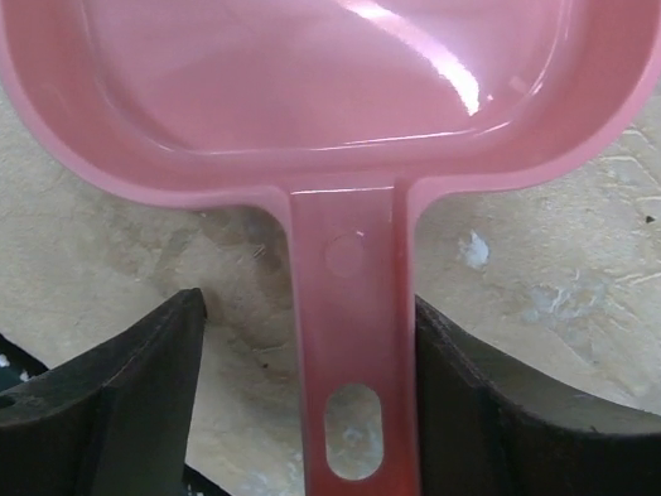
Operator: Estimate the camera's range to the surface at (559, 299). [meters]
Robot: 0.162
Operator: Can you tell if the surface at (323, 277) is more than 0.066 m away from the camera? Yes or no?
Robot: Yes
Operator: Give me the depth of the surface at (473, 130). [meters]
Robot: 0.142
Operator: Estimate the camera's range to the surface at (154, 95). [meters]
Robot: 0.134
